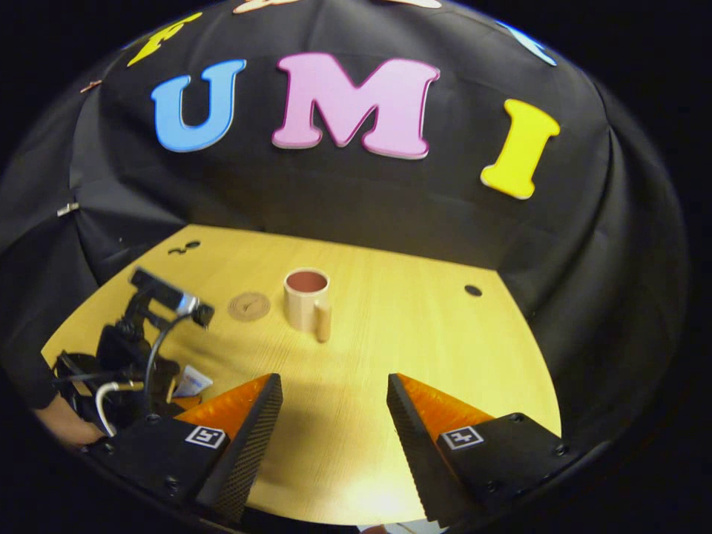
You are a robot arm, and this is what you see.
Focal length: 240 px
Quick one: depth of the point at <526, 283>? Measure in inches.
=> About 26.1 inches.
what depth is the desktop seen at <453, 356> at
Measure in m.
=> About 0.379 meters.
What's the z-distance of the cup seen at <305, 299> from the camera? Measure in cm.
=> About 36.3 centimeters.
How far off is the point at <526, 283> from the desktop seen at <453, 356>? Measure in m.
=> About 0.511 meters.
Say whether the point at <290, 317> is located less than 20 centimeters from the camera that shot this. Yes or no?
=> No.
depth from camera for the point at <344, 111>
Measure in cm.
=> About 41.1 centimeters.
